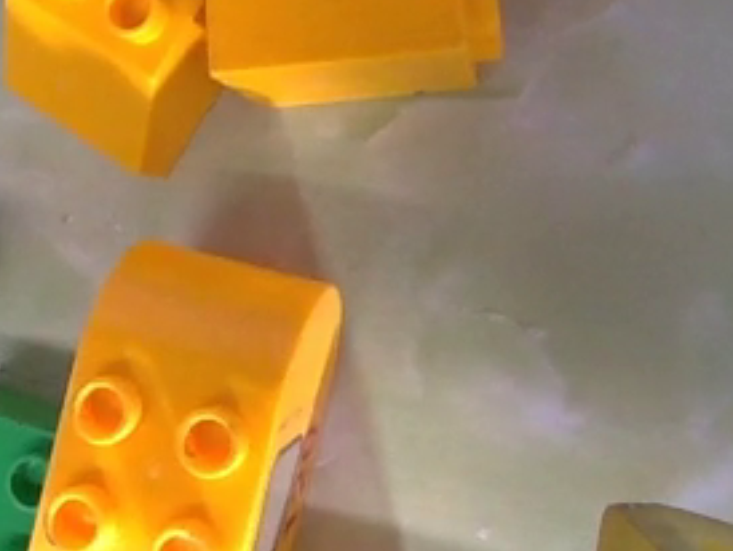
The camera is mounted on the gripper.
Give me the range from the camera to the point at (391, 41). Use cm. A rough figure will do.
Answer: approximately 15 cm
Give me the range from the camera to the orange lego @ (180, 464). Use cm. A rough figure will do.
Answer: approximately 15 cm
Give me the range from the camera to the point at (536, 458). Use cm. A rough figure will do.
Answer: approximately 18 cm
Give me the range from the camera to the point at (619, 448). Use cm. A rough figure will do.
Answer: approximately 18 cm
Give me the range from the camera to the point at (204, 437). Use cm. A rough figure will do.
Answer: approximately 15 cm
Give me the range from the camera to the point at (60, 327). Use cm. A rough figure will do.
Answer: approximately 19 cm
